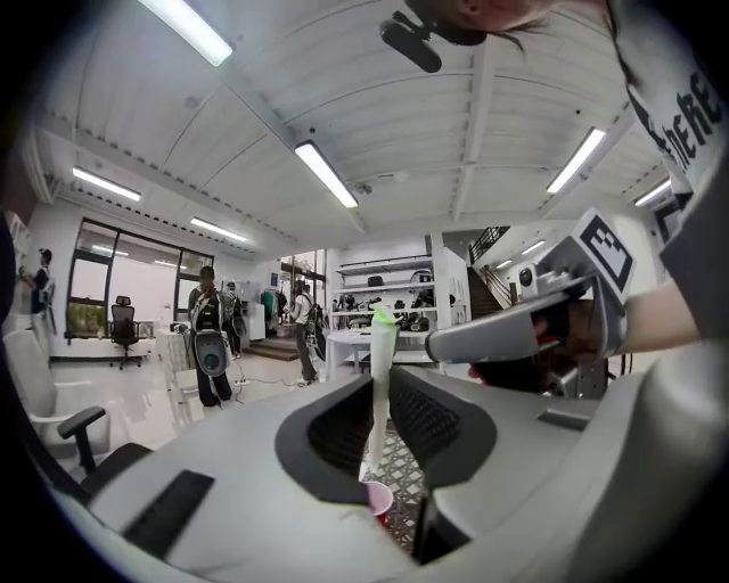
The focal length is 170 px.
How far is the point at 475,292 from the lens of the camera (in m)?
5.151

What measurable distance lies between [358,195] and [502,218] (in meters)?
2.706

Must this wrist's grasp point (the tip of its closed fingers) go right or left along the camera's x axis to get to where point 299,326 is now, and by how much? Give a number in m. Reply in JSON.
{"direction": "left", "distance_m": 0.949}

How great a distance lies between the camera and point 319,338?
2.145 m

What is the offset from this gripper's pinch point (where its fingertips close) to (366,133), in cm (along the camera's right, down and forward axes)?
(-7.3, -154.4, 122.9)

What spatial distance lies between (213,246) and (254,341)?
2371mm

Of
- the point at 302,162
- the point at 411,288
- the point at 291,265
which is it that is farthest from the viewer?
the point at 291,265

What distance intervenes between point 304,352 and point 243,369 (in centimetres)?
131.8

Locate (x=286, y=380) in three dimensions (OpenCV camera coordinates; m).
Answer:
(-1.173, 1.272, 2.033)

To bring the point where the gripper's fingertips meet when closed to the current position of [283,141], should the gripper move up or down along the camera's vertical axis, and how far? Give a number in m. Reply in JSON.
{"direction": "up", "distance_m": 1.325}

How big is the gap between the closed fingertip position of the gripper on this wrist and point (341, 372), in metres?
2.518

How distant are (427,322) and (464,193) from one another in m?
2.009

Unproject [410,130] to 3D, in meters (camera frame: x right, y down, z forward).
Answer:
(0.364, -1.523, 1.302)

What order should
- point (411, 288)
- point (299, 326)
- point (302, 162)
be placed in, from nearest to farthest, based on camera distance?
point (302, 162), point (299, 326), point (411, 288)

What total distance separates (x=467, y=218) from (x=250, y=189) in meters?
3.583

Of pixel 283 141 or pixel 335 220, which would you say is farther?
pixel 335 220

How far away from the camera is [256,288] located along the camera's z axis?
154.86 inches

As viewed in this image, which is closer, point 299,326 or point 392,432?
point 392,432

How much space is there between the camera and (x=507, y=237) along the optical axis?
3733 mm

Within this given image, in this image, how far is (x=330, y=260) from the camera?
544.8 centimetres

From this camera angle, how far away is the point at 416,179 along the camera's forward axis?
6.639 feet

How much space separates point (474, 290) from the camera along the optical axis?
203.21 inches

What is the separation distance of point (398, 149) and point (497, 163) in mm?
1267

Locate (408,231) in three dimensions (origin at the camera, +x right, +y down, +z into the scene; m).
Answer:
(0.671, -1.059, 3.139)

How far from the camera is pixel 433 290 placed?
2859 millimetres

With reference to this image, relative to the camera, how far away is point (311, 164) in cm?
135.5

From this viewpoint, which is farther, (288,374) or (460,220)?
(460,220)
